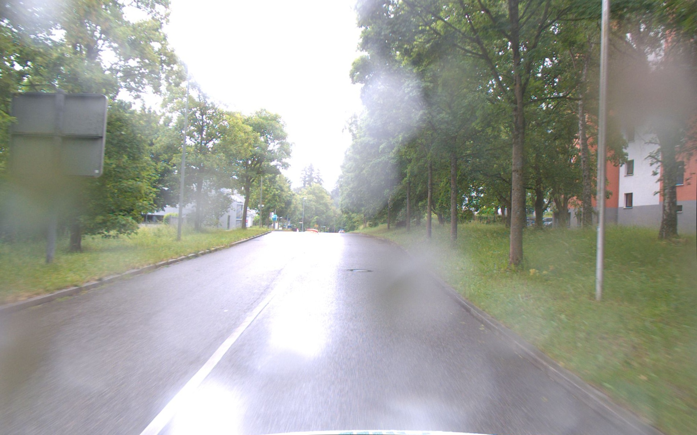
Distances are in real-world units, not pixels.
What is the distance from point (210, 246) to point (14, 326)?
55.2 feet

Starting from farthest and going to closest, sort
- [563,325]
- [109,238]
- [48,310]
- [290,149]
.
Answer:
1. [290,149]
2. [109,238]
3. [48,310]
4. [563,325]

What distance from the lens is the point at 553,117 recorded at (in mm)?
28921

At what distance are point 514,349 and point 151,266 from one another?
1173 centimetres

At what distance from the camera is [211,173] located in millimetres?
38544

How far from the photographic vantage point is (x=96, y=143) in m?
14.8

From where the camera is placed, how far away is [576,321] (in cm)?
738

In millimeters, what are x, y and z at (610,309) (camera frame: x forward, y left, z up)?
(8088, -3536, -1252)

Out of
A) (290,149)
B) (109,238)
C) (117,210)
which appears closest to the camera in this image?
(117,210)

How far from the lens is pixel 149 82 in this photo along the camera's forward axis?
71.8 feet

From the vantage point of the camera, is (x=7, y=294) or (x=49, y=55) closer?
(x=7, y=294)

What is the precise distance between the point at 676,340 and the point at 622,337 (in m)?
0.55

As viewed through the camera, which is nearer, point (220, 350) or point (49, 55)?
point (220, 350)

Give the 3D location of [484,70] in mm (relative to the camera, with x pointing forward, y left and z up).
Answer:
(15251, -3393, 3558)

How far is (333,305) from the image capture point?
9.84 metres

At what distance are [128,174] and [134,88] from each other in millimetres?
3198

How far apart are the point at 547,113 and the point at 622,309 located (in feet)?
72.0

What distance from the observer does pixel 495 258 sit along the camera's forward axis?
51.0 feet

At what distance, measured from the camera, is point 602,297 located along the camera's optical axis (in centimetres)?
901

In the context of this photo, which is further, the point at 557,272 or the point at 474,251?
the point at 474,251

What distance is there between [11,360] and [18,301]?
378 cm

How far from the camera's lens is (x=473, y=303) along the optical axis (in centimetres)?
991

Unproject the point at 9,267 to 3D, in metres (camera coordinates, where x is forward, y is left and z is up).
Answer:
(12.68, 7.44, -1.10)
